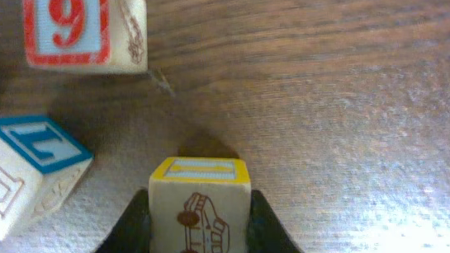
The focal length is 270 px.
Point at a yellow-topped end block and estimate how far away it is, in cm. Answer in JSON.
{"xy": [199, 185], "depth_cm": 7.9}
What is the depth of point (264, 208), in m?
0.078
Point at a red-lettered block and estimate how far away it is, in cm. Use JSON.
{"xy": [83, 7], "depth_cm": 8.2}
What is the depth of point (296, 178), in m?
0.103
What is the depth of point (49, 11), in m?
0.084
